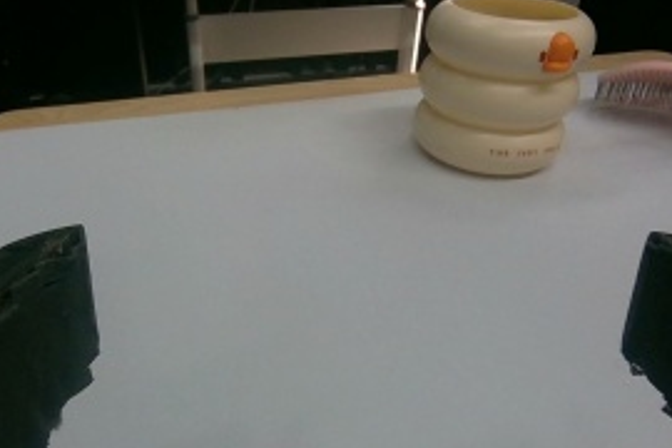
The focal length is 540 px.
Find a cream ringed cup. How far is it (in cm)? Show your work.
Pixel: (501, 88)
Edge pixels: (419, 72), (579, 96)
Apparent size = √((579 − 419)² + (96 − 72)²) = 162 px
Real size ≈ 10.1 cm
Distance = focal length × real size / apparent size = 540 × 10.1 / 162 = 33.7 cm
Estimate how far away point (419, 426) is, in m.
0.198
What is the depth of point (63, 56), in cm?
169.0
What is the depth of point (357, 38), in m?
1.873
